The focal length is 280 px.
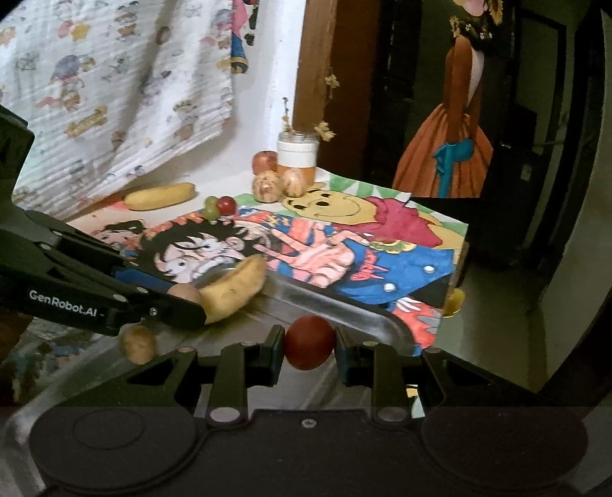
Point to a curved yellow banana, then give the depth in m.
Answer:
(233, 291), 0.232 m

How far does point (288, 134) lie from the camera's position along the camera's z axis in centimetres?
52.6

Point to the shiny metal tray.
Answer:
(344,306)

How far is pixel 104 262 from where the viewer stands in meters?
0.161

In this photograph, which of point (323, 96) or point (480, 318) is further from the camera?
point (480, 318)

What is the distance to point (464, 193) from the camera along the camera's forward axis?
103.8cm

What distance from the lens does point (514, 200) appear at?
1.380 metres

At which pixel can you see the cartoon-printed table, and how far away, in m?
(382,267), 0.304 m

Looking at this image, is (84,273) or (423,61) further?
(423,61)

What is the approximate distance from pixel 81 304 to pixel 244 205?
38.7 cm

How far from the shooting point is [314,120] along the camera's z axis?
0.555 meters

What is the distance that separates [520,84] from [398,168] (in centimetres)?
169.6

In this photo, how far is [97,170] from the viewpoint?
0.328 m

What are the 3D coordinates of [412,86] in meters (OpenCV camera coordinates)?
(0.299, -0.512, 0.675)

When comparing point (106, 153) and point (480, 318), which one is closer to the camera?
point (106, 153)

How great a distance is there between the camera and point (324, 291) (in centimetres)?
25.8

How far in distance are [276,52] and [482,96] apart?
0.808m

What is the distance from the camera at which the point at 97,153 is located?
31.3cm

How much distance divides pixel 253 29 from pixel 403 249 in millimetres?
546

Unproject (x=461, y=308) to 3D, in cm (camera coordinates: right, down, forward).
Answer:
(76.9, 22.8, 128.6)
